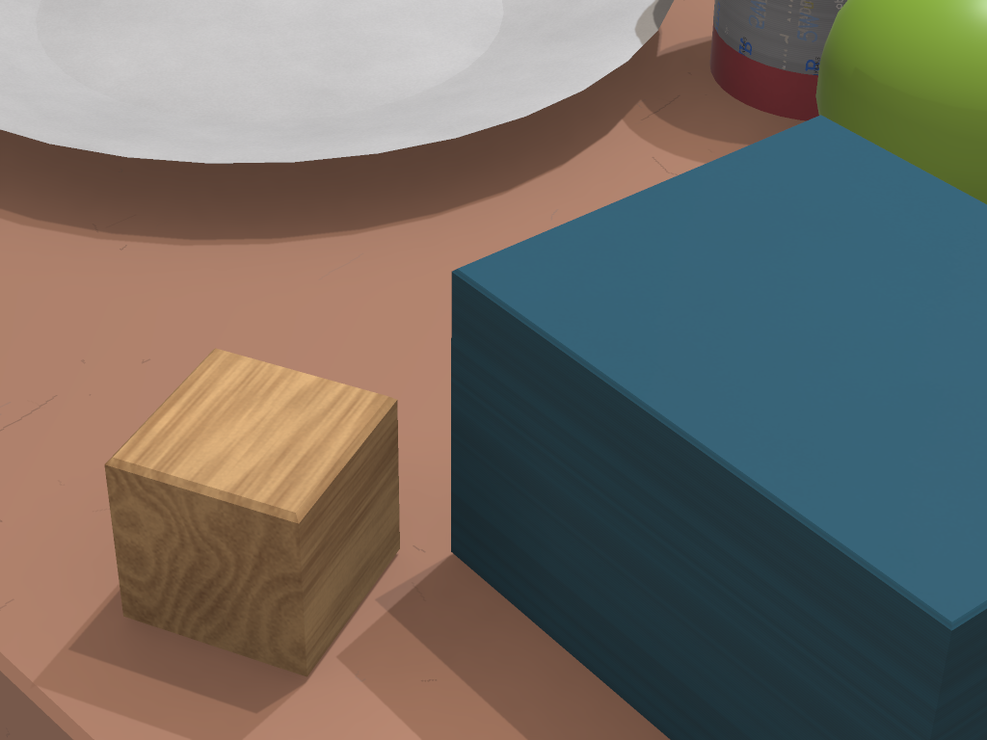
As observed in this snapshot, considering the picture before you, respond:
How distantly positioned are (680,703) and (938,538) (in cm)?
7.5

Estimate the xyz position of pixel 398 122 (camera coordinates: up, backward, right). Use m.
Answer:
(0.068, -0.568, -0.026)

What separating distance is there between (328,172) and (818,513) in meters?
0.261

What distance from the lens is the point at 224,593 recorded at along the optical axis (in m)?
0.405

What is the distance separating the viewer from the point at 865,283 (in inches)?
15.56

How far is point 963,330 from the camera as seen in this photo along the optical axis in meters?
0.383

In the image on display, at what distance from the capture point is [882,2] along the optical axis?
0.513 metres

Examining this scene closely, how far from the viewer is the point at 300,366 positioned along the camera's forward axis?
19.50 inches

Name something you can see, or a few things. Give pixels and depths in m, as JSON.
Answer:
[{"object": "cube", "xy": [256, 509], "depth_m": 0.388}]

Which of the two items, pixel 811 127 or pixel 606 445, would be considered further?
pixel 811 127

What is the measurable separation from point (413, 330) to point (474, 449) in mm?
97

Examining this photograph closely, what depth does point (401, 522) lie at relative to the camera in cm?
44.9

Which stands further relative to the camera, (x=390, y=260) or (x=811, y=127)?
(x=390, y=260)

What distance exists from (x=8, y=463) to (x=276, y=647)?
0.306ft

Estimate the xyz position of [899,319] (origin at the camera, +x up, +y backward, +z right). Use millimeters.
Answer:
(9, -386, 76)

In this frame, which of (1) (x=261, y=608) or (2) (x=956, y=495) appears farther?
(1) (x=261, y=608)

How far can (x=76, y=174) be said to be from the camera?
1.857 feet

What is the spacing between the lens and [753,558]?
354 mm
